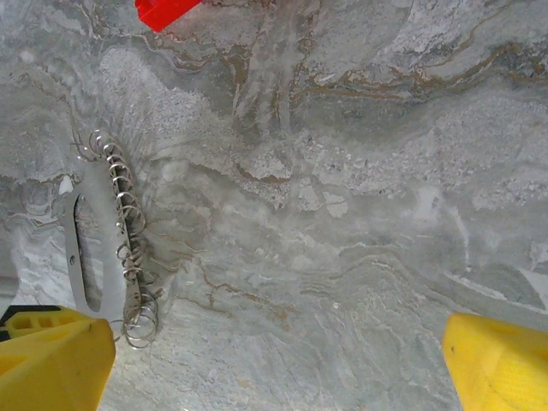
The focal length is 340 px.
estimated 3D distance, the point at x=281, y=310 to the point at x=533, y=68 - 17.3 cm
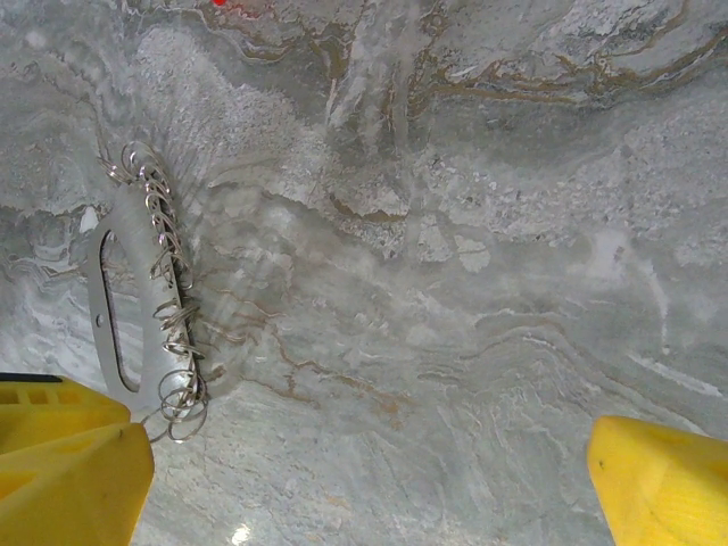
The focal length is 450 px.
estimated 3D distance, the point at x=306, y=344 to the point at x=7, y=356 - 26.5 cm
